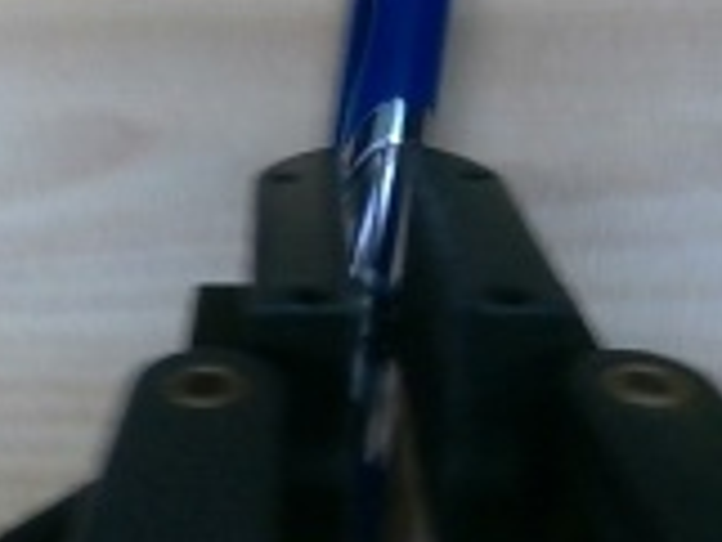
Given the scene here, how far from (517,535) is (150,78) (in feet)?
0.289

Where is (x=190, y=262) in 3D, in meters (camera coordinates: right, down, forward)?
(-0.023, -0.001, 0.129)

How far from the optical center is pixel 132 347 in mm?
125

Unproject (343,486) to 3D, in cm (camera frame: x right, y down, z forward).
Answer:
(-0.2, 1.6, 7.7)

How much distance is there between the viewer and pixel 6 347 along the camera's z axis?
126 mm

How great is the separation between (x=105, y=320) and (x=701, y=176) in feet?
0.261

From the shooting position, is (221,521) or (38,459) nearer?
(221,521)

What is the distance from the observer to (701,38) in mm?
136

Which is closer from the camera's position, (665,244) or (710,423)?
(710,423)

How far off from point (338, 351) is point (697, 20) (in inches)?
3.42

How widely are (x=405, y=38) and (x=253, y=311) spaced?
5.0 cm

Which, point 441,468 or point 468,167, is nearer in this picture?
point 441,468

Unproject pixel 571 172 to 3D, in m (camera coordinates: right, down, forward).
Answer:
(0.027, -0.013, 0.131)

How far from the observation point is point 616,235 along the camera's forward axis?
0.419 feet

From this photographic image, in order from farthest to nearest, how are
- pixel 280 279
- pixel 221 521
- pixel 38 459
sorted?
pixel 38 459, pixel 280 279, pixel 221 521

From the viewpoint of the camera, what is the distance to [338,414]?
0.078 meters

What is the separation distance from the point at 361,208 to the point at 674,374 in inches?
1.45

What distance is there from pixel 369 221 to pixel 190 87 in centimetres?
5.0

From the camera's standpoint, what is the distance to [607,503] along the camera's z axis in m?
0.066

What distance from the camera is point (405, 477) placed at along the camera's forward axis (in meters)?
0.098

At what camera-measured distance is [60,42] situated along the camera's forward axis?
141 mm

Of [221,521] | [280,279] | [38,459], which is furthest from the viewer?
[38,459]

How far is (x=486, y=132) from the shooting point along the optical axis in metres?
0.132
